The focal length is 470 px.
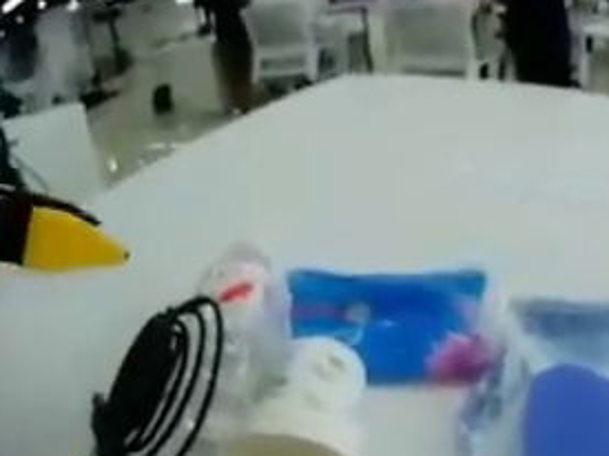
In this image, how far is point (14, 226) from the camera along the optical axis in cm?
18.8

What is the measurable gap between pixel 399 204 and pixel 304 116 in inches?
17.25

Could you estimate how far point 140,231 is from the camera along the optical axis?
20.81 inches

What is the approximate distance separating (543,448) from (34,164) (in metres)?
2.15

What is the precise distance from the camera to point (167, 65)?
14.540 feet

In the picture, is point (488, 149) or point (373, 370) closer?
point (373, 370)

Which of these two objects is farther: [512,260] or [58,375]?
[512,260]

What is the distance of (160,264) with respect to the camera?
450mm

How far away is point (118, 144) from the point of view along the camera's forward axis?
3960 millimetres

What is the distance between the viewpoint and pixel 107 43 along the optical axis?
4510 mm

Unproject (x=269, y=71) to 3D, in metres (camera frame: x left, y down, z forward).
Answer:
(0.251, -1.046, 3.022)

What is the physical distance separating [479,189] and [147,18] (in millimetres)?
4949

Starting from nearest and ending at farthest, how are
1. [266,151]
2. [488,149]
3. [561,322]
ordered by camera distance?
[561,322] → [488,149] → [266,151]

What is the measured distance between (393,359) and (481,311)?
0.06 meters

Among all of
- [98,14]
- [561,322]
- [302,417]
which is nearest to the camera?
[302,417]

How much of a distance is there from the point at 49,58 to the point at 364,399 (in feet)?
17.07

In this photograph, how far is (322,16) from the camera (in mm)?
3134

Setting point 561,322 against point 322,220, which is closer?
point 561,322

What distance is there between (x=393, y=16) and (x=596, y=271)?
256.8 centimetres

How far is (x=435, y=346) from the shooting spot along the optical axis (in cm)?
26.8

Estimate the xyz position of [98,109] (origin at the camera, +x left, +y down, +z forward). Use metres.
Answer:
(2.198, -1.314, 4.584)

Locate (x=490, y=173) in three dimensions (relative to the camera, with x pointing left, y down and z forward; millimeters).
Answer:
(-215, -69, 520)

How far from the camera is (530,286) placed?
0.33 m
